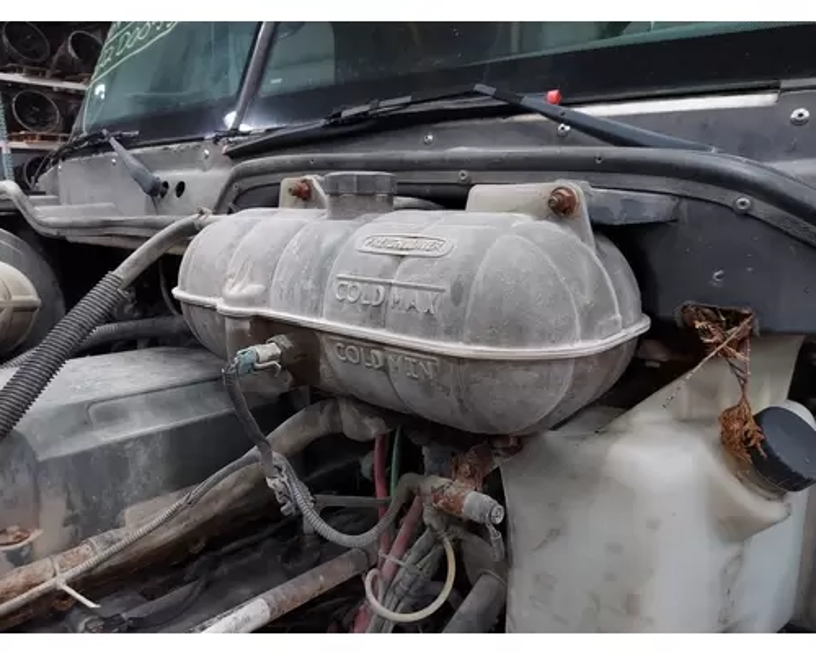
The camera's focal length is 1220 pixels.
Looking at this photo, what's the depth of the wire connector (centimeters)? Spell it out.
One hundred thirty-nine centimetres.
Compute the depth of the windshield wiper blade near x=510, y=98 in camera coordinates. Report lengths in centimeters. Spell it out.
One hundred sixty-one centimetres.
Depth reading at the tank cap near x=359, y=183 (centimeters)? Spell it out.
One hundred forty-seven centimetres.
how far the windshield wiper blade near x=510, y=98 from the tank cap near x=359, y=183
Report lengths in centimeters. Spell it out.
Twenty-seven centimetres.
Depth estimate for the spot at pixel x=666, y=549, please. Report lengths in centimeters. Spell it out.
One hundred thirty-four centimetres.
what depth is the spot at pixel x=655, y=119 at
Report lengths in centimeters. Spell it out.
One hundred fifty centimetres.
